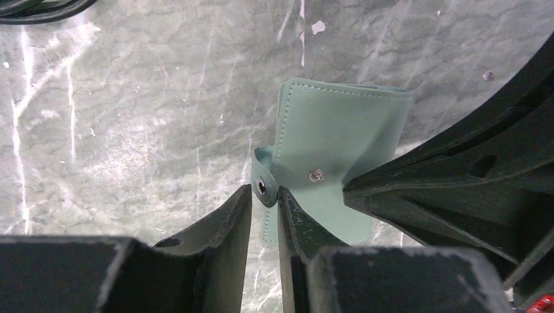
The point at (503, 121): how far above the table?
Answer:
roughly 7.8 centimetres
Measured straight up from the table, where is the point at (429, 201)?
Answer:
roughly 6.8 centimetres
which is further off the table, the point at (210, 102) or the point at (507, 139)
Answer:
the point at (507, 139)
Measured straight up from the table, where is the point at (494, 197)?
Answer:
roughly 8.5 centimetres
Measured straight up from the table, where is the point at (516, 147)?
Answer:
roughly 9.5 centimetres
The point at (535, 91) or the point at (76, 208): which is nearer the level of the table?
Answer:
the point at (76, 208)
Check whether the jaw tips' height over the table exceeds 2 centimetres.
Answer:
yes
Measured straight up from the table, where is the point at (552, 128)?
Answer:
roughly 10.1 centimetres
